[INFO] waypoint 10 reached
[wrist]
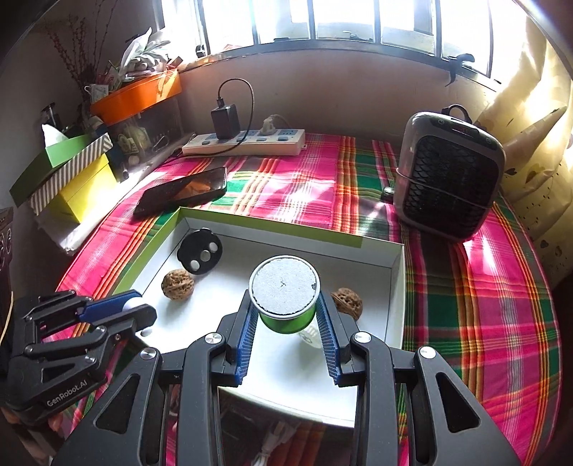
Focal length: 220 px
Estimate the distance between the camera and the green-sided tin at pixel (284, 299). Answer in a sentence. Seen from the camera, the green-sided tin at pixel (284, 299) lies at a depth of 98 mm.
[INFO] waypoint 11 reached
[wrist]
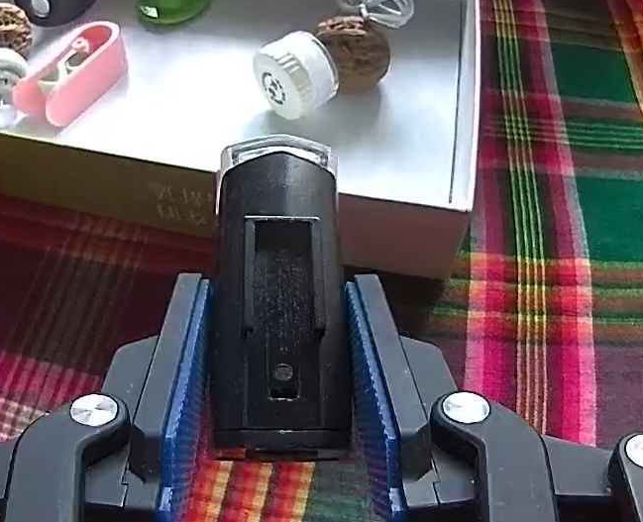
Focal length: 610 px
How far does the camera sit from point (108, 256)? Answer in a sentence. The distance from the camera to point (108, 256) is 187 mm.
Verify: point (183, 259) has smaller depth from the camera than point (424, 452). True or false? false
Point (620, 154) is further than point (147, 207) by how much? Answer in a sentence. Along the optical axis, point (620, 154) lies beyond point (147, 207) by 29 mm.
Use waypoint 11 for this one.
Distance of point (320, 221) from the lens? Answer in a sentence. Point (320, 221) lies at roughly 119 mm from the camera.
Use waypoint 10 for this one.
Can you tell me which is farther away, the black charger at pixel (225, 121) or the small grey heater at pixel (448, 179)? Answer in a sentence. Measured from the camera, the farther of the black charger at pixel (225, 121) and the small grey heater at pixel (448, 179) is the black charger.
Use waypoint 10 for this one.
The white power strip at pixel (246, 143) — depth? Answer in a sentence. The range from the camera to the white power strip at pixel (246, 143) is 376 mm.
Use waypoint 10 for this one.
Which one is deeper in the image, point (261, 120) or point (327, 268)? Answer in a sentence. Between point (327, 268) and point (261, 120), the object deeper in the scene is point (261, 120).
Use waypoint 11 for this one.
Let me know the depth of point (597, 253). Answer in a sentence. The range from the camera to point (597, 253) is 185 mm.
